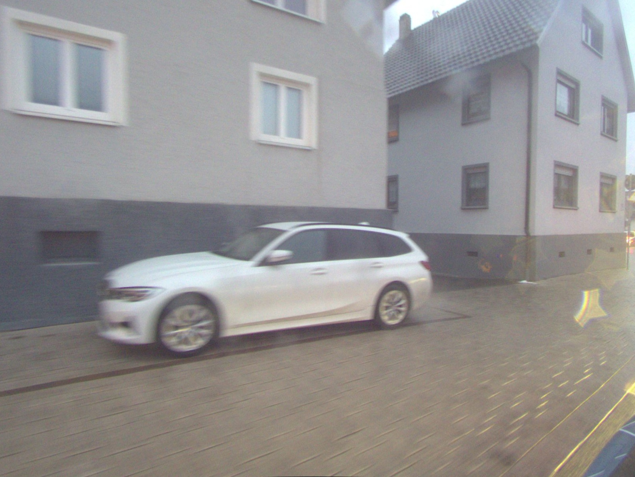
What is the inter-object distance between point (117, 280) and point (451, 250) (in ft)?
38.8

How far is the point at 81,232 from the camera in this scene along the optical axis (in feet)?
18.1

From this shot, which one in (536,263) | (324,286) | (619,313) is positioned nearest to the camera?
(324,286)

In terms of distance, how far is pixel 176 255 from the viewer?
4996 mm

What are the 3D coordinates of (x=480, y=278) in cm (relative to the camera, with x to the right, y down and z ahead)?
(501, 118, 1217)

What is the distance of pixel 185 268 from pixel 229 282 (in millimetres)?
484

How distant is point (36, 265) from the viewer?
17.0 ft

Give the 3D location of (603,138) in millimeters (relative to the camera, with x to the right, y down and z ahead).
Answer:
(10570, -3537, 14566)

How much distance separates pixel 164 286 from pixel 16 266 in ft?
8.33

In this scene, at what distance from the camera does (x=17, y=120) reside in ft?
16.6

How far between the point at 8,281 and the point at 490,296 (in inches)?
336

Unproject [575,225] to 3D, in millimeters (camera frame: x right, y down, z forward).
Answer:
(8571, -424, 13111)

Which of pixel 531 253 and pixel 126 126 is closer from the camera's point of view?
pixel 126 126

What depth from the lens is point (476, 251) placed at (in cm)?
1325

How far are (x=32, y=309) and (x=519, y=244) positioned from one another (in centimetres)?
1195

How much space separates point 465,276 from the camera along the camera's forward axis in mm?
12982

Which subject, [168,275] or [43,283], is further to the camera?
[43,283]

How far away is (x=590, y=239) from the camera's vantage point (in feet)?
45.3

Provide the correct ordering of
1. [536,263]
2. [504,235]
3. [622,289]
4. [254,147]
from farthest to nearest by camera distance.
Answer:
[504,235], [536,263], [622,289], [254,147]

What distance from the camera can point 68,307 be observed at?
536 centimetres

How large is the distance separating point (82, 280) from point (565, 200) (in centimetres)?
1382

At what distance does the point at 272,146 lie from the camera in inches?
274

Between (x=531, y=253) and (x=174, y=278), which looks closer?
(x=174, y=278)
